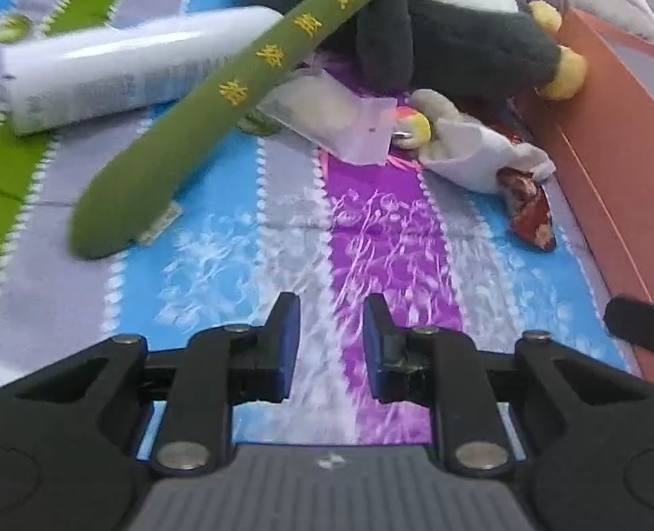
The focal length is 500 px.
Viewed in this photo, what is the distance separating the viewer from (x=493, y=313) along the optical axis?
0.301 meters

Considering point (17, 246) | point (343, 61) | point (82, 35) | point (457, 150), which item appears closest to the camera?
point (17, 246)

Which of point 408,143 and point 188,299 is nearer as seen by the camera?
point 188,299

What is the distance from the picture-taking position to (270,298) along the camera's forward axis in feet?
0.876

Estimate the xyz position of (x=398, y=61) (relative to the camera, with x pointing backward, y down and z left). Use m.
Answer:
(-0.378, -0.161, -0.057)

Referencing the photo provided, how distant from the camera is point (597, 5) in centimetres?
68.4

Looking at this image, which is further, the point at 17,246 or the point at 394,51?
the point at 394,51

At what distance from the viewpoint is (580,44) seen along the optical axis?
38.5 cm

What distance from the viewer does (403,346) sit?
11.0 cm

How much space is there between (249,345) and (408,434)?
0.520 ft

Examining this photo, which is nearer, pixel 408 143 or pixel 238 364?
pixel 238 364

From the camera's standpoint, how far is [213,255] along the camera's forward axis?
0.265m

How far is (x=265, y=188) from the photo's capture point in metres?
0.308

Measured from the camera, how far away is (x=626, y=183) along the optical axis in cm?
33.5

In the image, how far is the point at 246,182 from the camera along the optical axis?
30.5cm

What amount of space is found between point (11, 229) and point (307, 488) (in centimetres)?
24.3

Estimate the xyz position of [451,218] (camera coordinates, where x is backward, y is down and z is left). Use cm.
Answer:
(-34.1, -3.1, -8.6)

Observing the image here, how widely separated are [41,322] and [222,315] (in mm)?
90

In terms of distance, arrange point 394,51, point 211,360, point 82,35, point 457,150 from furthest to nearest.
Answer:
point 394,51
point 457,150
point 82,35
point 211,360

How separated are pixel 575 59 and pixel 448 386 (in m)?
0.392

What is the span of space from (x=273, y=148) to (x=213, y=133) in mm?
62

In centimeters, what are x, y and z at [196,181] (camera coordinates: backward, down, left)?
(-29.0, -4.8, 7.7)

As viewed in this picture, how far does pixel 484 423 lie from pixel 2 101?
347 millimetres
